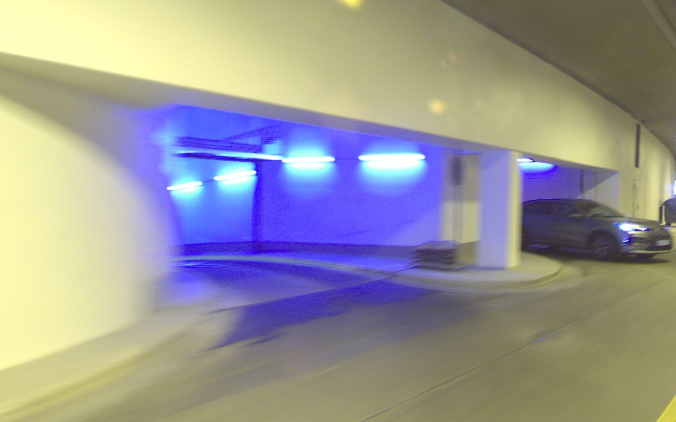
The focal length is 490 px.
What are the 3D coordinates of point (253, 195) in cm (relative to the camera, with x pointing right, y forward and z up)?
(-256, 1444, 45)

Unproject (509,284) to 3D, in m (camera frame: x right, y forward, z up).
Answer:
(2.95, 8.87, -1.23)

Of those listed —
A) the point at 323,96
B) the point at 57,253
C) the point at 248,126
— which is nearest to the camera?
the point at 57,253

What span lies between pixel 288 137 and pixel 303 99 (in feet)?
27.0

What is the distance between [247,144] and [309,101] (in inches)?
288

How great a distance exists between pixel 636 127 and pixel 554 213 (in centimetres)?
719

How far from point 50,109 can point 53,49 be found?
729 millimetres

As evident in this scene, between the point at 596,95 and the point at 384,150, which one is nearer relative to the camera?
the point at 384,150

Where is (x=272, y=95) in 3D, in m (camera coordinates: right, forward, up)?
(-0.70, 5.10, 1.18)

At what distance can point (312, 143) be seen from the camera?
1307 cm

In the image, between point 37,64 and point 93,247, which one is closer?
point 37,64

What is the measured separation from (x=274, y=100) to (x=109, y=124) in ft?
5.67

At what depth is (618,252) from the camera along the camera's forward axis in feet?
42.4

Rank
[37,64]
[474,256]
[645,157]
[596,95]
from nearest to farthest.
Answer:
1. [37,64]
2. [474,256]
3. [596,95]
4. [645,157]

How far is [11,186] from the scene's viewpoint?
3624mm

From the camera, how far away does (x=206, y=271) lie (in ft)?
33.9

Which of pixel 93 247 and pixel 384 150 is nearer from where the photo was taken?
pixel 93 247

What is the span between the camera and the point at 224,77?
4.63 meters

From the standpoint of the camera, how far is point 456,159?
32.1ft

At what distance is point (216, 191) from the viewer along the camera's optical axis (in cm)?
1541

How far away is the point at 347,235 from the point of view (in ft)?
41.0

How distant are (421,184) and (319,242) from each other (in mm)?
3239

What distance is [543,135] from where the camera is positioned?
1115 cm
